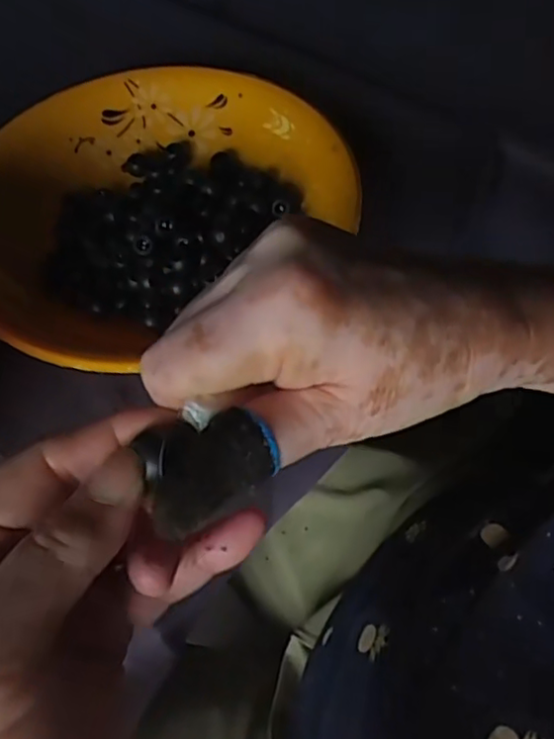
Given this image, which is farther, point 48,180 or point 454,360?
point 48,180

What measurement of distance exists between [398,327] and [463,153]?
339 mm

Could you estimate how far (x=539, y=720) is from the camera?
230 mm

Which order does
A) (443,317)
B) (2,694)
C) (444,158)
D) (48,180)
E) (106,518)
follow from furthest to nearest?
(444,158), (48,180), (443,317), (106,518), (2,694)

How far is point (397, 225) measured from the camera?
19.05 inches

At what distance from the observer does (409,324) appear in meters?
0.179

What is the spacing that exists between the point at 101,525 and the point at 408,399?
0.090m

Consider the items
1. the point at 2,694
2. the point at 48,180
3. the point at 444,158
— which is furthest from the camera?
the point at 444,158

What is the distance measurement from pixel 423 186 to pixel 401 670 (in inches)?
12.42

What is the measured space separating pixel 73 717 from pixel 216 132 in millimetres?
371

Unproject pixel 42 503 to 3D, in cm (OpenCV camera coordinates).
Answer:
(-6.2, 3.5, 17.2)

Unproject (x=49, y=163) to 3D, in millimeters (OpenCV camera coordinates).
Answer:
(-151, -137, 410)

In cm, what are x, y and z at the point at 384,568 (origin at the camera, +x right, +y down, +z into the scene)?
(6.2, 11.3, 37.9)

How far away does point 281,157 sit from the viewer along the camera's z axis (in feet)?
1.360

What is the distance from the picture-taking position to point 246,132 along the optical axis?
431 mm

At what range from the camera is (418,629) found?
1.010 feet

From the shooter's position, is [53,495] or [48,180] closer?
[53,495]

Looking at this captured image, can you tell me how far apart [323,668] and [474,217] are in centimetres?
32.4

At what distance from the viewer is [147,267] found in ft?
1.157

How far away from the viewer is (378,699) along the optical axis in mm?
299

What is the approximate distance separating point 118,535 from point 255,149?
0.331m

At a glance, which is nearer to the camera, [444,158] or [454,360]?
[454,360]

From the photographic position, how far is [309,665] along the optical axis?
0.388m
